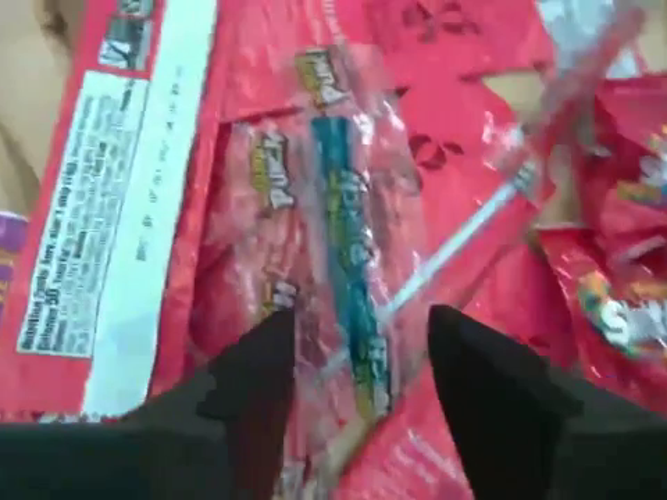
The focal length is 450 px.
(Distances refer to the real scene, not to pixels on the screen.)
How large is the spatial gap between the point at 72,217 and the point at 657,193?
183 mm

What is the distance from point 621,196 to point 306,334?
0.117 meters

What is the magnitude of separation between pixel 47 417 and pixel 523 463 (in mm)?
106

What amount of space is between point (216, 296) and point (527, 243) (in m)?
0.101

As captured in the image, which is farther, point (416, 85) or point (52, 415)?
point (416, 85)

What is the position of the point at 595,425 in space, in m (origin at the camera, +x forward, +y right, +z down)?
(0.056, 0.033, 0.022)

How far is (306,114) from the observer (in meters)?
0.138

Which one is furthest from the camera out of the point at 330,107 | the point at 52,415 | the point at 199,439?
the point at 330,107

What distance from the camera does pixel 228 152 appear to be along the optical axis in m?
0.132

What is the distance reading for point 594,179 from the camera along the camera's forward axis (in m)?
0.158

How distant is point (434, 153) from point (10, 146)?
0.422ft

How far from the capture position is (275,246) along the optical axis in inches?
5.11

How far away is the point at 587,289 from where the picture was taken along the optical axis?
0.486 ft

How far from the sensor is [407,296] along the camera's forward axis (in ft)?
0.449

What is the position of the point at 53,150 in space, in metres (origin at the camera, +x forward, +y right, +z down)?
(0.120, -0.076, -0.027)

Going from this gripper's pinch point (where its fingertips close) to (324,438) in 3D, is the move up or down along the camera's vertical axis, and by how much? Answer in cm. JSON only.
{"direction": "down", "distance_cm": 3.4}

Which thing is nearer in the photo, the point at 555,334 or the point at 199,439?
the point at 199,439

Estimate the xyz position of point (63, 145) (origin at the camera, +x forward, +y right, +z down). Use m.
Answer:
(0.120, -0.073, -0.028)

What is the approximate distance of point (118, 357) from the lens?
0.113 m

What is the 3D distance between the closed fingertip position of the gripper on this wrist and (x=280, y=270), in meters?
0.034

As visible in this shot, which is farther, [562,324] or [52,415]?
[562,324]

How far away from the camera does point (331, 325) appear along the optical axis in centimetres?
13.0

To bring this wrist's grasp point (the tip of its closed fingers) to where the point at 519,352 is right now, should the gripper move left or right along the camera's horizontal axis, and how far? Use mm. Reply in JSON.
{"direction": "right", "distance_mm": 23}

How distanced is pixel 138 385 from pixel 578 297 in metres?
0.135

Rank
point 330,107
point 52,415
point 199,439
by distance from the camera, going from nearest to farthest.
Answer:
point 199,439 → point 52,415 → point 330,107

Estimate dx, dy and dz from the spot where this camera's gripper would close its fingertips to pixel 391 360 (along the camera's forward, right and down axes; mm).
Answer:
(23, 8, 14)

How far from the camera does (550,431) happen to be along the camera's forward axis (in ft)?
0.200
